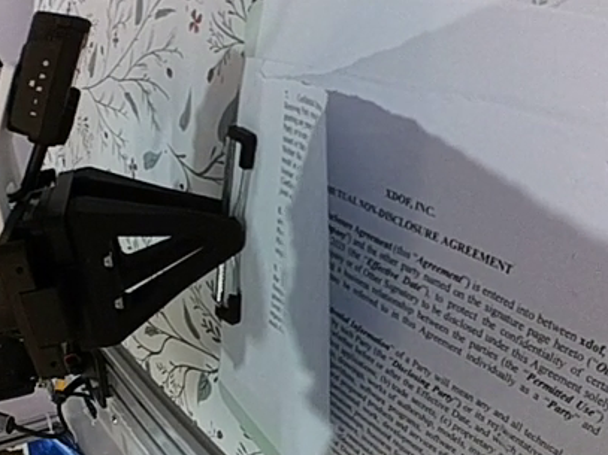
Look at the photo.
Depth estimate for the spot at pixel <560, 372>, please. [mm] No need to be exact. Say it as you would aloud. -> one hundred thirty millimetres
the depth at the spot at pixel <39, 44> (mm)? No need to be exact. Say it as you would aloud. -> one hundred sixty-nine millimetres
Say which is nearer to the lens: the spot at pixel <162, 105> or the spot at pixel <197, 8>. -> the spot at pixel <197, 8>
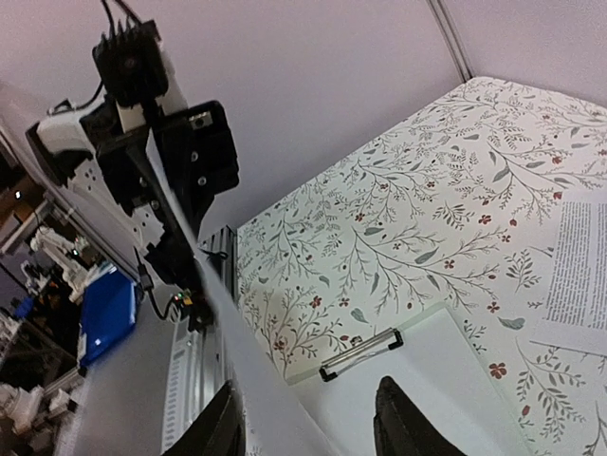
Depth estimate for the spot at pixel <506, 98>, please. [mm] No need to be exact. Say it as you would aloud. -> five hundred twenty-five millimetres
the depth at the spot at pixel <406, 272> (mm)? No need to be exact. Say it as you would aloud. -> three hundred eighty-four millimetres
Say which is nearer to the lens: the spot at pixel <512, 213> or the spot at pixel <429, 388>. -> the spot at pixel <429, 388>
